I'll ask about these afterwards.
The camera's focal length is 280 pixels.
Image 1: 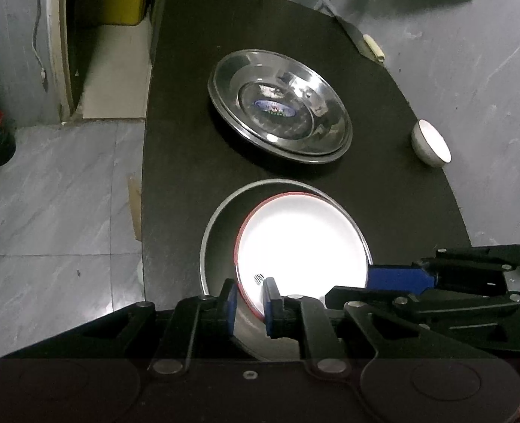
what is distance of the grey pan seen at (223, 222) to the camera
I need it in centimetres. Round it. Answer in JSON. {"answer_cm": 17}
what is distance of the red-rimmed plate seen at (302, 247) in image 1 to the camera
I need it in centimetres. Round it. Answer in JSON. {"answer_cm": 18}
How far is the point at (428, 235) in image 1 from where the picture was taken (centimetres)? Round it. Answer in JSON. {"answer_cm": 32}
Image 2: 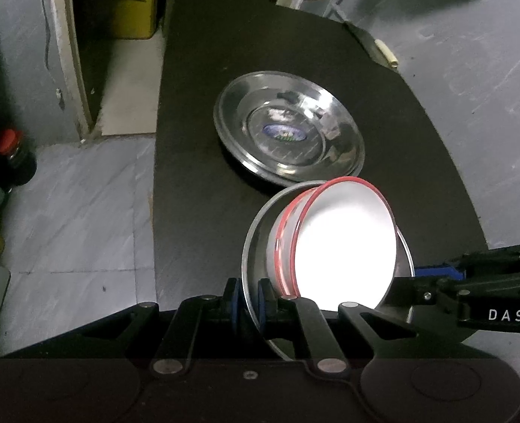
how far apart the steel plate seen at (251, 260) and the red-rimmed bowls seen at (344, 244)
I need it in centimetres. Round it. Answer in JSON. {"answer_cm": 6}
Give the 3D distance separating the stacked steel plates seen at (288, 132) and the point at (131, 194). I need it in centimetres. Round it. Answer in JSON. {"answer_cm": 86}
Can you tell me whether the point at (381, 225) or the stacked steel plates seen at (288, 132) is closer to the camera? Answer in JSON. {"answer": "point at (381, 225)"}
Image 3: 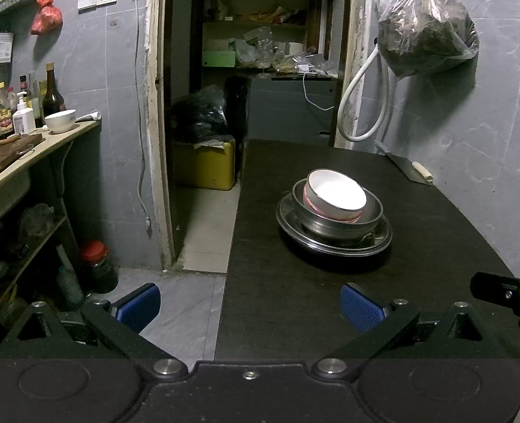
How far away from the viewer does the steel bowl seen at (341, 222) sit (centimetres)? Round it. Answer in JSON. {"answer_cm": 30}
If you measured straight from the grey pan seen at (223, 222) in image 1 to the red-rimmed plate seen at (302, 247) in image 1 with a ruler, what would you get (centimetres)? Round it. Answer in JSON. {"answer_cm": 5}
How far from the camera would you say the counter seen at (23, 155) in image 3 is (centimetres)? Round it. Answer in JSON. {"answer_cm": 57}
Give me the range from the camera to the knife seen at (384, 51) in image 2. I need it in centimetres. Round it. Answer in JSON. {"answer_cm": 50}
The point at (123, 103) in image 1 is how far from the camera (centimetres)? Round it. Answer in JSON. {"answer_cm": 108}
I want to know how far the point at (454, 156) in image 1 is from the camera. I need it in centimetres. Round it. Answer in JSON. {"answer_cm": 40}
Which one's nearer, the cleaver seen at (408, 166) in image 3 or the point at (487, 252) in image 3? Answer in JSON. {"answer": "point at (487, 252) in image 3"}
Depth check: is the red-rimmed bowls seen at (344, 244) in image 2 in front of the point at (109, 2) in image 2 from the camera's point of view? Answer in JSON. {"answer": true}
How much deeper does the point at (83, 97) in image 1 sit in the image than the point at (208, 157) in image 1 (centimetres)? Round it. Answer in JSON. {"answer_cm": 77}
